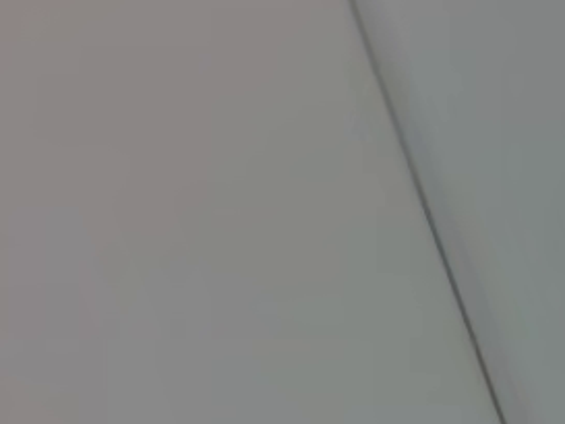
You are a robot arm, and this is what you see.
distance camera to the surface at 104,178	31 in
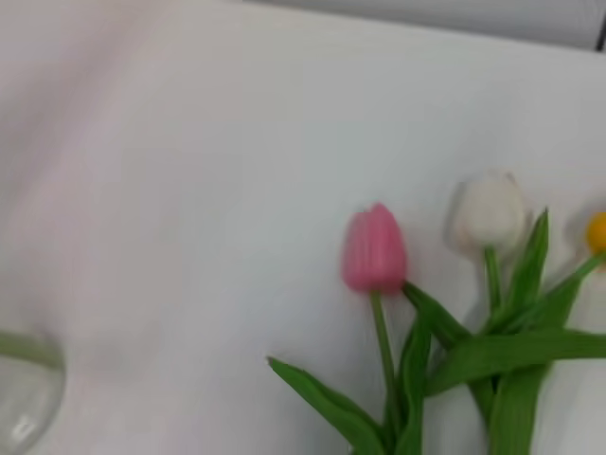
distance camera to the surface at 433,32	16 in
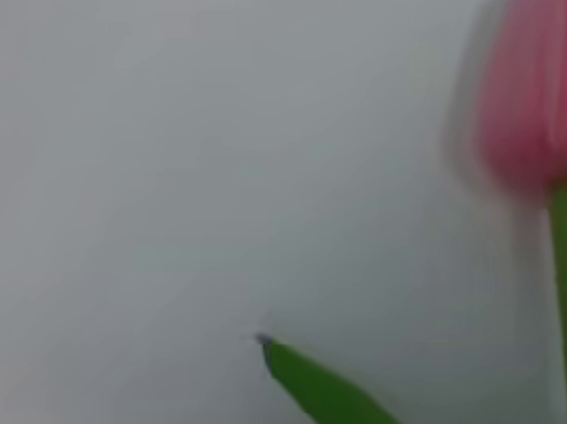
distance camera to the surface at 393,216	10 in
